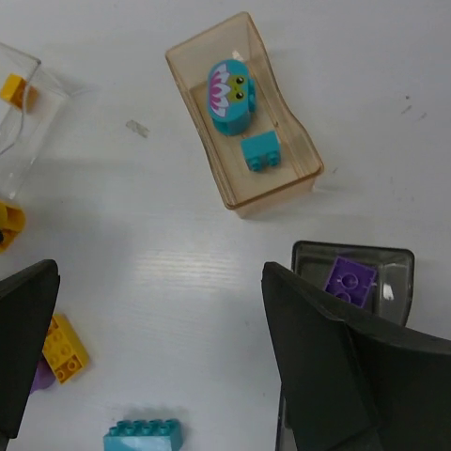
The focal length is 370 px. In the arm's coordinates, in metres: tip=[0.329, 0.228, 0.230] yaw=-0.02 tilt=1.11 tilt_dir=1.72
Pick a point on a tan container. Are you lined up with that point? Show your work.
Tan container: at (211, 44)
Where the gripper would land, going straight down: (240, 288)
Error right in the picture ≈ -0.009 m
Error up in the picture ≈ 0.223 m
Picture right, in the arm's axes = (cos(yaw), sin(yaw)) = (cos(-0.02), sin(-0.02)) = (1.000, -0.020)
Picture up, in the arm's axes = (-sin(yaw), cos(yaw)) = (0.020, 1.000)
Move = error right × picture right + error up × picture up = -0.009 × (1.000, -0.020) + 0.223 × (0.020, 1.000) = (-0.005, 0.223) m
Target = tip + move = (0.329, 0.228) + (-0.005, 0.223) = (0.324, 0.451) m
Length of the move = √((-0.005)² + 0.223²) = 0.223 m
Lined up (within 0.02 m)? 0.223 ≥ 0.02, so no
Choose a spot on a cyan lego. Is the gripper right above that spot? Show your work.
Cyan lego: at (157, 434)
Where the gripper would land, going straight down: (240, 288)
Error right in the picture ≈ -0.071 m
Error up in the picture ≈ -0.123 m
Picture right, in the arm's axes = (cos(yaw), sin(yaw)) = (cos(-0.02), sin(-0.02)) = (1.000, -0.020)
Picture up, in the arm's axes = (-sin(yaw), cos(yaw)) = (0.020, 1.000)
Move = error right × picture right + error up × picture up = -0.071 × (1.000, -0.020) + (-0.123) × (0.020, 1.000) = (-0.073, -0.122) m
Target = tip + move = (0.329, 0.228) + (-0.073, -0.122) = (0.256, 0.106) m
Length of the move = √((-0.073)² + (-0.122)²) = 0.142 m
Lined up (within 0.02 m)? 0.142 ≥ 0.02, so no
